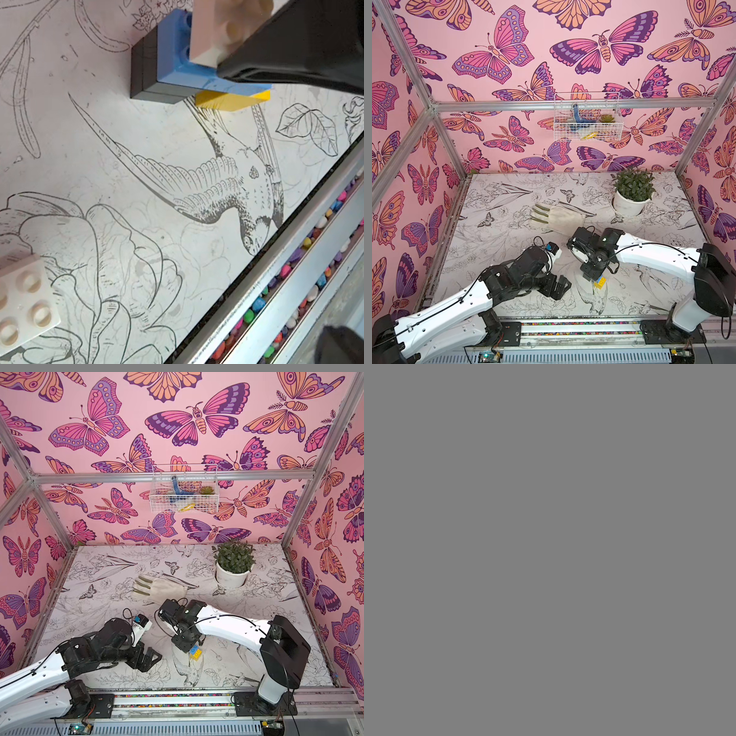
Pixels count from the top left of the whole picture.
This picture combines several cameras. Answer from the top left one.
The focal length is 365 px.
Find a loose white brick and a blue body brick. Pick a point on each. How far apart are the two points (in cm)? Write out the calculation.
Loose white brick: pixel (18, 306), depth ~ 17.1 cm
Blue body brick: pixel (175, 51), depth ~ 18.2 cm
Difference across the image ~ 13.6 cm
Depth difference = 18.2 - 17.1 = 1.1 cm
Total distance = sqrt(difference across the image**2 + depth difference**2) = sqrt(13.6**2 + 1.1**2) = 13.6 cm
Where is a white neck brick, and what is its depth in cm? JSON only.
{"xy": [232, 16], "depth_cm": 15.8}
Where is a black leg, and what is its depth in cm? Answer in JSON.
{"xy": [145, 73], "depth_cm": 21.2}
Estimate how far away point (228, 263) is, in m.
0.246
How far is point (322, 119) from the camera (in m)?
0.299
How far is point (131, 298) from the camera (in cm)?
21.6
